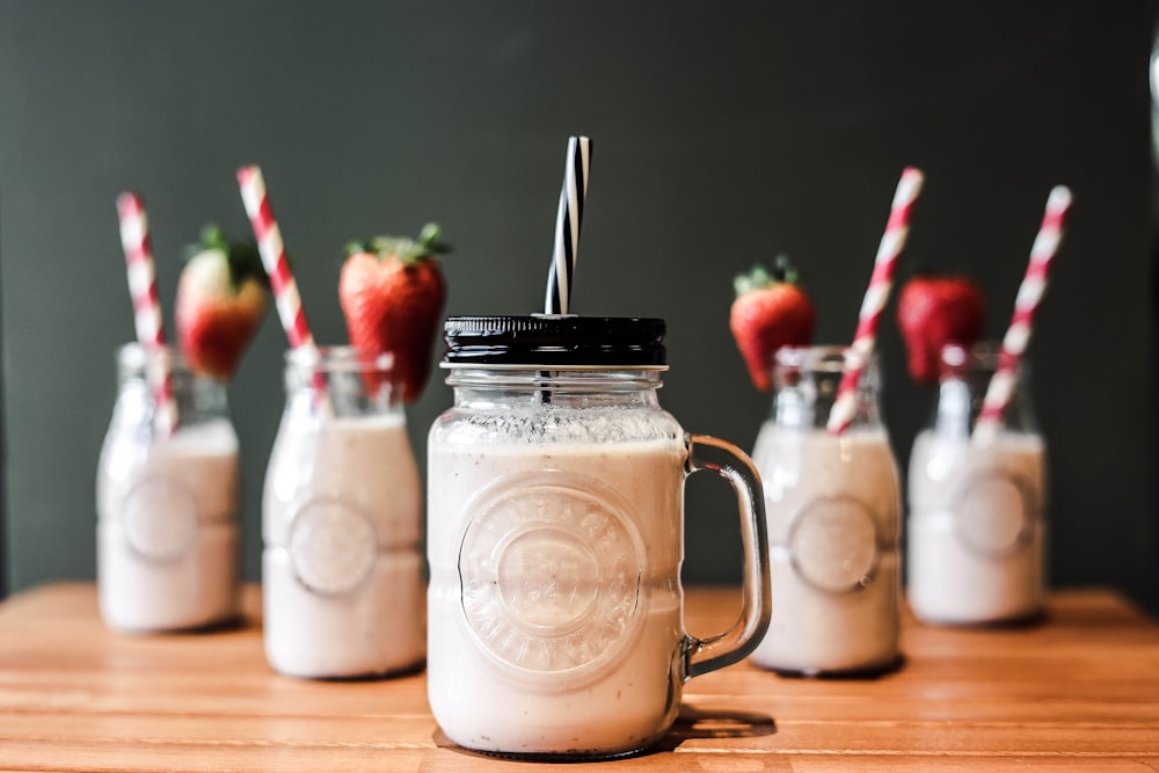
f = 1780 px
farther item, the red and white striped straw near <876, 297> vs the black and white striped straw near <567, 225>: red and white striped straw
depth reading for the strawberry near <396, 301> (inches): 27
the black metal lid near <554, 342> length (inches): 3
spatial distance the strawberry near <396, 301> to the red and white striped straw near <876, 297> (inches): 8
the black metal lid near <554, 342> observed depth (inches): 23
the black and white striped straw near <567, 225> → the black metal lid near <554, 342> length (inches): 2
